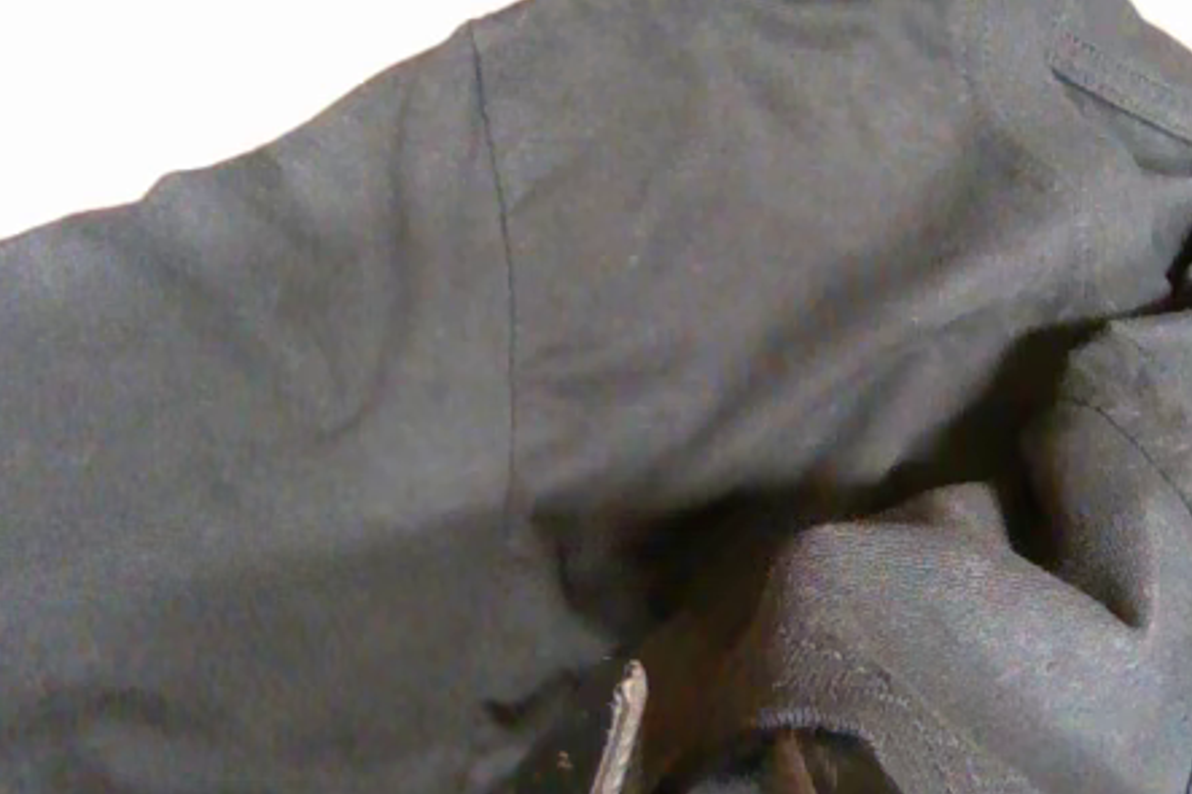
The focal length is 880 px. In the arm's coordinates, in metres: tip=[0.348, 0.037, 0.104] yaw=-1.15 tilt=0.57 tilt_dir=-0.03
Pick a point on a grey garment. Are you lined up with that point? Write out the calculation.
Grey garment: at (776, 235)
Spot straight below the gripper: (574, 563)
Gap right in the picture ≈ 0.048 m
Gap up in the picture ≈ 0.081 m
Picture right, in the arm's axes = (cos(yaw), sin(yaw)) = (cos(-1.15), sin(-1.15)) = (0.408, -0.913)
Picture up, in the arm's axes = (-sin(yaw), cos(yaw)) = (0.913, 0.408)
Move = gap right * picture right + gap up * picture up = 0.048 * (0.408, -0.913) + 0.081 * (0.913, 0.408) = (0.094, -0.011) m
Target = tip + move = (0.348, 0.037) + (0.094, -0.011) = (0.442, 0.026) m
Length of the move = sqrt(0.094^2 + (-0.011)^2) = 0.095 m
Lined up (within 0.02 m)? 0.095 >= 0.02, so no
